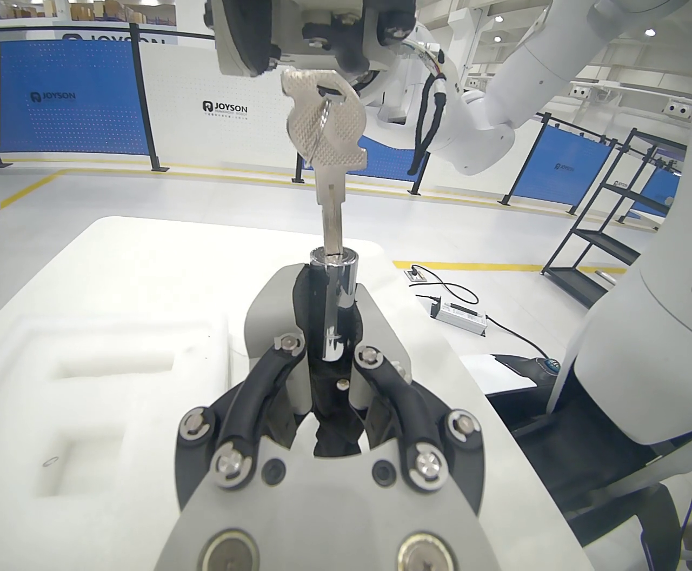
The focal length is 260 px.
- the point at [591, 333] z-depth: 0.362 metres
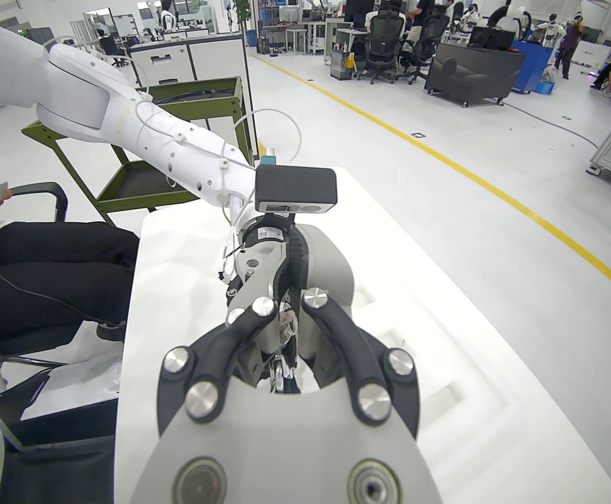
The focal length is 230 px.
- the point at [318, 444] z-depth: 0.050 metres
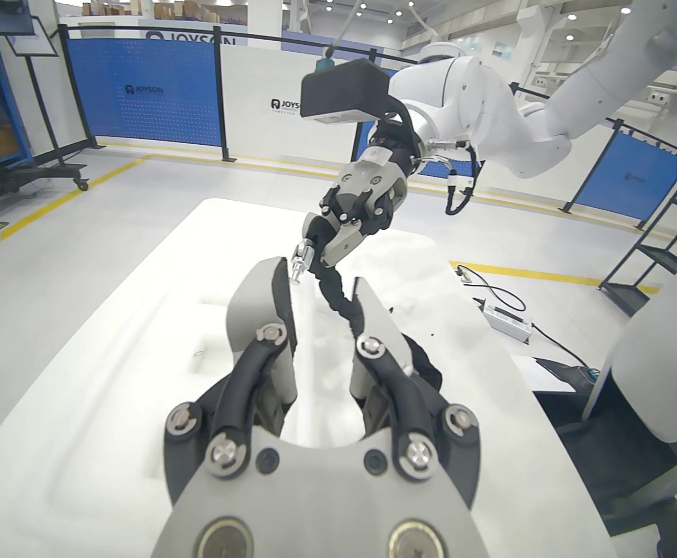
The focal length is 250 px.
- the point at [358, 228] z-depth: 0.241 metres
